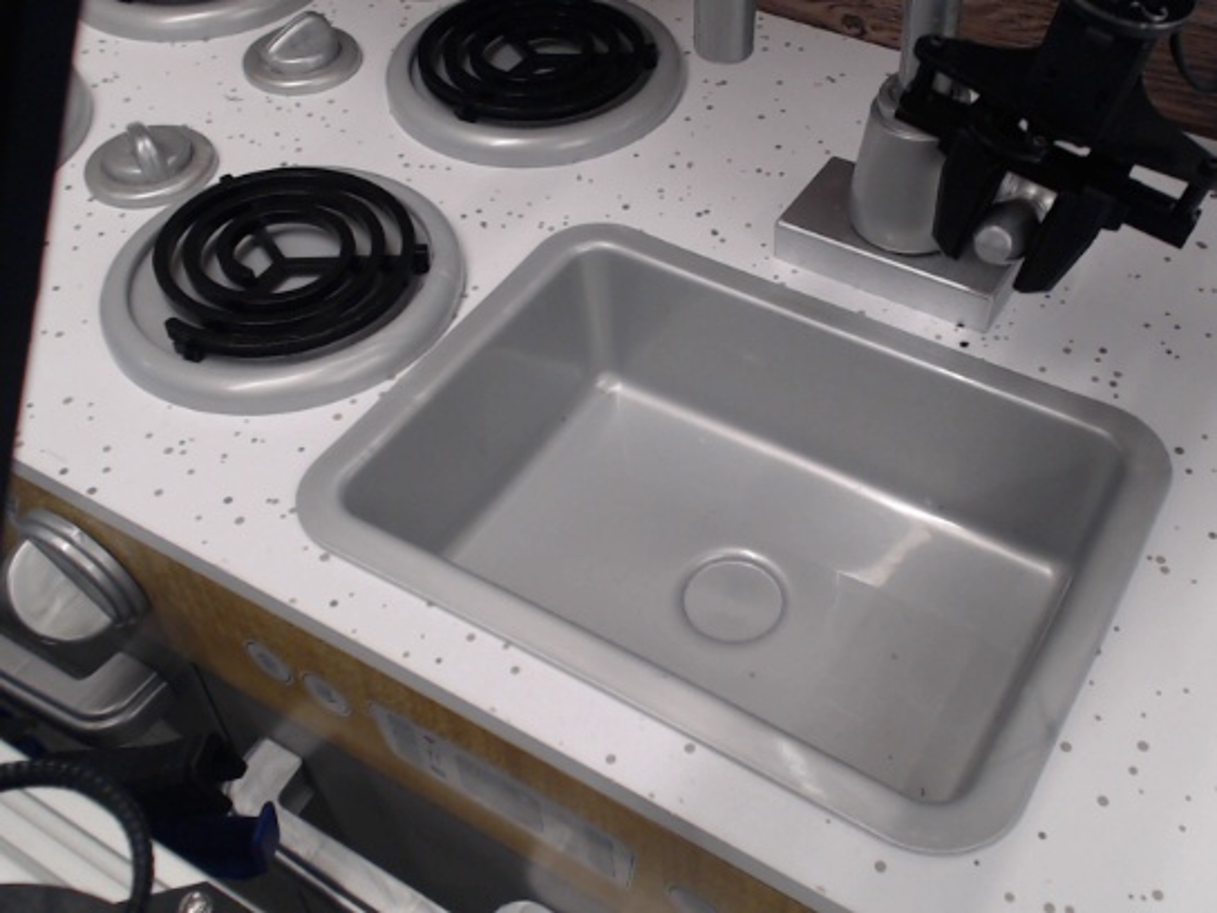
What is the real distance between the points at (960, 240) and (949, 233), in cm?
0.4
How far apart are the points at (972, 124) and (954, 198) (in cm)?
2.6
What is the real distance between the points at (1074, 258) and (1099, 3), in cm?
9.1
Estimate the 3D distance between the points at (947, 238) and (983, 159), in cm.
3.7
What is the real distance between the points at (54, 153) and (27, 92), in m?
0.007
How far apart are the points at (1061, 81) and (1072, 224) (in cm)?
4.9
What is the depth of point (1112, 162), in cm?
42.1
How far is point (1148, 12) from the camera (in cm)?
37.2
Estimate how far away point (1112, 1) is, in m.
0.376
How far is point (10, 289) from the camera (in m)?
0.144
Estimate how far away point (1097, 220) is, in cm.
42.3
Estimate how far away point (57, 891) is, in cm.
25.9
